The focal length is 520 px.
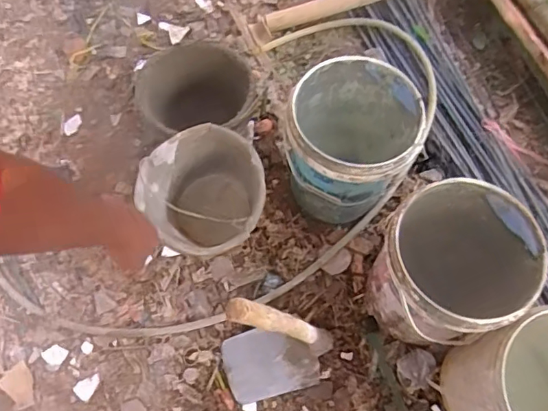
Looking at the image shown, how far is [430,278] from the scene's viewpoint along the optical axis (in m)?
1.62

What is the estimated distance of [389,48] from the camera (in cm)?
162.5

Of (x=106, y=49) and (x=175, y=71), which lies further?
(x=106, y=49)

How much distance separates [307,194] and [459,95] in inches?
23.08

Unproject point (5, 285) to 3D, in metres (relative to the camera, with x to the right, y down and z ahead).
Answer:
(-0.696, 0.208, 1.342)

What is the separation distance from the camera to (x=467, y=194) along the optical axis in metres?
1.14

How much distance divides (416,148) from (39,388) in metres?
1.05

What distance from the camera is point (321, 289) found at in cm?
134.2

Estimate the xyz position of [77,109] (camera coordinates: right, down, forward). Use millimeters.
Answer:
(-582, -284, 1536)

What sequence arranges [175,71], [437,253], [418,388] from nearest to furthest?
[418,388] < [175,71] < [437,253]

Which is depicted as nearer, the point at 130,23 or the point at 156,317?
the point at 156,317

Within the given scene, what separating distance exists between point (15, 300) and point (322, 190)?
83.3 centimetres

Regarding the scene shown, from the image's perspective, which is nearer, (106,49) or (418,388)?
(418,388)

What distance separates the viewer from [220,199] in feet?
4.72

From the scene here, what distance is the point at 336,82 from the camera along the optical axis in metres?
1.29

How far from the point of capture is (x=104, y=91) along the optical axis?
1562 millimetres

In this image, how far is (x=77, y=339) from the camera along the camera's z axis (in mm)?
1291

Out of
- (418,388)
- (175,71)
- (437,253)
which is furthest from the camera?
(437,253)

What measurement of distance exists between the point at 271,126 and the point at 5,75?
832mm

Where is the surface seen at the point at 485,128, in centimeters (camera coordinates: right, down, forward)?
(59.4, -21.5, 145.0)

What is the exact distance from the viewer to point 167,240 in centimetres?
116.6

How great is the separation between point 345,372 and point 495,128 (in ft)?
2.62

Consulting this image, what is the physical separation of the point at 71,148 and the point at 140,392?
28.64 inches
